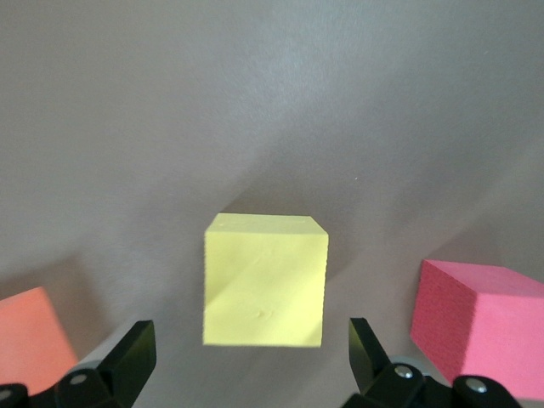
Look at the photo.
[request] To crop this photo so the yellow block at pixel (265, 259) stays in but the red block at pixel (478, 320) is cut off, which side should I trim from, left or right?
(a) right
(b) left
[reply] a
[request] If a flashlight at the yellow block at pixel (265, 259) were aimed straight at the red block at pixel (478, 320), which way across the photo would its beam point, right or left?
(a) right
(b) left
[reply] a
